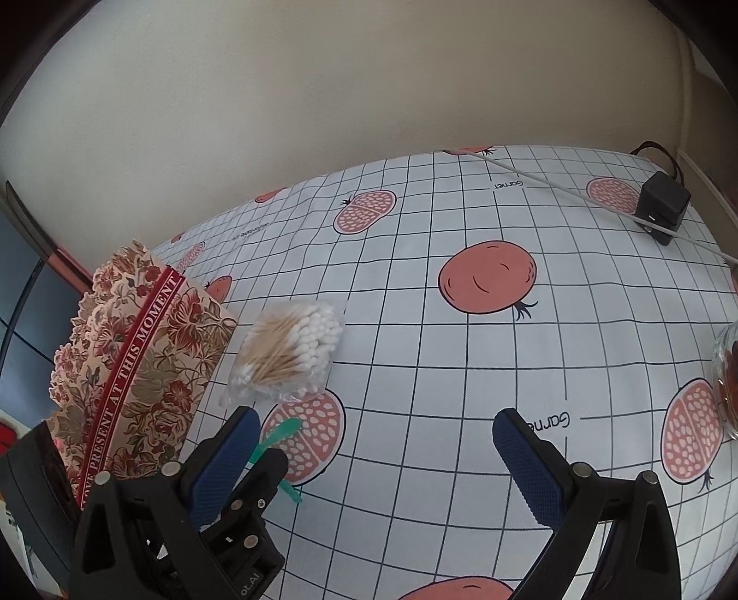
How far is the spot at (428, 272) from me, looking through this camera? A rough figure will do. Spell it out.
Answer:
Twenty centimetres
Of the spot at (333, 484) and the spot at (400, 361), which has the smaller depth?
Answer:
The spot at (333, 484)
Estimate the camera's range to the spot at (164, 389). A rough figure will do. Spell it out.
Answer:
Eighteen centimetres
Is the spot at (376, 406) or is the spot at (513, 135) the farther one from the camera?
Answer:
The spot at (513, 135)
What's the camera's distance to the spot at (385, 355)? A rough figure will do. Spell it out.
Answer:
Eighteen centimetres
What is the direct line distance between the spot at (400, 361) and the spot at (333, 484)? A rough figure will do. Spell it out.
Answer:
Nine centimetres
